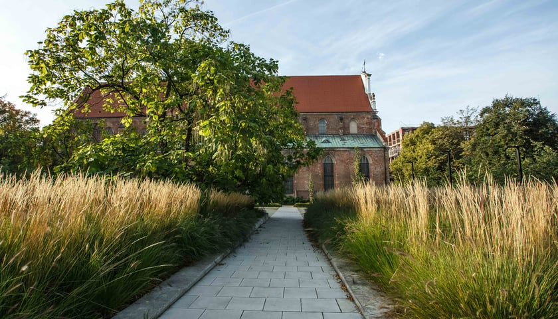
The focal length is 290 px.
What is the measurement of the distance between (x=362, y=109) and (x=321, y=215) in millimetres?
28992

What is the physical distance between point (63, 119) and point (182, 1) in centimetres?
526

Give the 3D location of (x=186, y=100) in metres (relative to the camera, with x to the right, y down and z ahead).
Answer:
(-2.73, -1.76, 8.70)

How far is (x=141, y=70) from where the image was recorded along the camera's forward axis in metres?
8.42

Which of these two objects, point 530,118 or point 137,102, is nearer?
point 137,102

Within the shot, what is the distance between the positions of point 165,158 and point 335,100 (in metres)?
31.7

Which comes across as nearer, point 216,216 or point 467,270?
point 467,270

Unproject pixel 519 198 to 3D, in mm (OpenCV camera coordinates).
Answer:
(2215, 357, 2699)

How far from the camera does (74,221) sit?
9.04 feet

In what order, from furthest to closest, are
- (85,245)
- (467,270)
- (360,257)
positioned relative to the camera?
(360,257)
(85,245)
(467,270)

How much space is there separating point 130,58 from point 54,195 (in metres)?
6.43

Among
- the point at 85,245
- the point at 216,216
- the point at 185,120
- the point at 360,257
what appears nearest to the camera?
the point at 85,245

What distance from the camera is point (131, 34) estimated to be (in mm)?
7508

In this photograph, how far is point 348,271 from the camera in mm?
4227

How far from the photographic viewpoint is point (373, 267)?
3.80 meters

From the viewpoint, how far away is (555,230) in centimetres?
270

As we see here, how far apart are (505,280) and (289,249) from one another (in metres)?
4.95

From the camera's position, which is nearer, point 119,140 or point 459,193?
point 459,193

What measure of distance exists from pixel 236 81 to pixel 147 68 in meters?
3.15

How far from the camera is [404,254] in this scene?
2.79 meters

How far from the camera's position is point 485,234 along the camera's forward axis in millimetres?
2775

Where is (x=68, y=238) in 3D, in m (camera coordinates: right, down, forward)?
(-1.83, 0.68, 2.55)

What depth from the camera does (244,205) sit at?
10688mm
